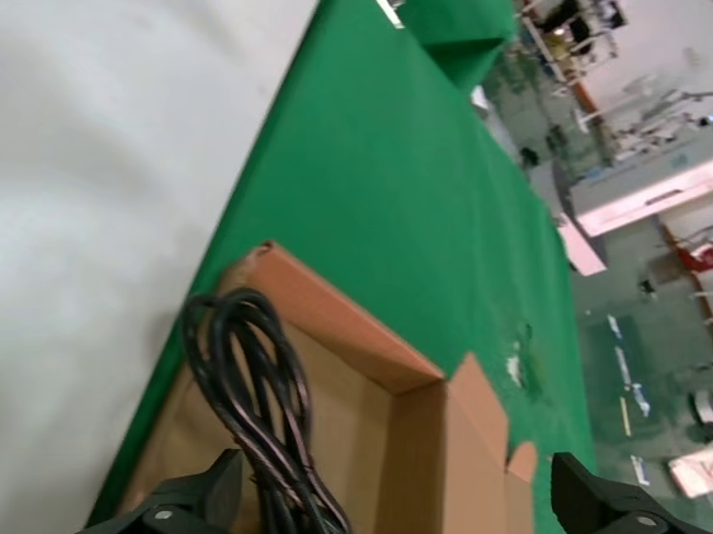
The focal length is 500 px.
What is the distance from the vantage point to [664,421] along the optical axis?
3.81 metres

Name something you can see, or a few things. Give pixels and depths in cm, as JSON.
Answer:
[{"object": "box", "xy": [406, 461], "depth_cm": 35.9}]

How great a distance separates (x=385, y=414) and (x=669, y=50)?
650.9cm

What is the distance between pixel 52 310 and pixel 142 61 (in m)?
0.19

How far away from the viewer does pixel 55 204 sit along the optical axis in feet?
0.84

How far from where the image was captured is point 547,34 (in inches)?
215.71

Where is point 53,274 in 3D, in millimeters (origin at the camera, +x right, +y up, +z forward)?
(-148, -4, 245)

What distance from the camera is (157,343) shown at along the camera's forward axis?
0.896 ft

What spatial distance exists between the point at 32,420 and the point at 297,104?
33.0 cm

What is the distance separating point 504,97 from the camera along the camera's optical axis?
421.0 cm

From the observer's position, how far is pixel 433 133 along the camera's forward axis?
663mm

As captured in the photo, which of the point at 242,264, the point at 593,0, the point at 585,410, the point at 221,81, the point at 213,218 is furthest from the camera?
the point at 593,0

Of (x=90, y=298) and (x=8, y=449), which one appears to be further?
(x=90, y=298)

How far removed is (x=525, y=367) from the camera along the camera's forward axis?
61.5cm

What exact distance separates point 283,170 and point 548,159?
14.902 ft

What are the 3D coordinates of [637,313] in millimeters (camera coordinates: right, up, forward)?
(2572, -430, 4461)

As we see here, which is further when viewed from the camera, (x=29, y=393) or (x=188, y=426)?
(x=188, y=426)

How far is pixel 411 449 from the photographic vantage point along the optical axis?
14.27 inches
